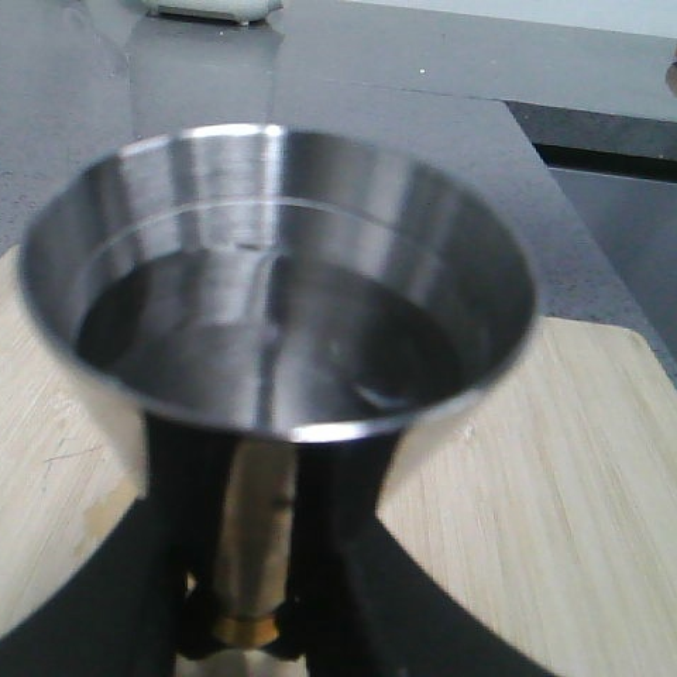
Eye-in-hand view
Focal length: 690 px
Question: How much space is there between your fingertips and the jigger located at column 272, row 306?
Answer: approx. 4.4 cm

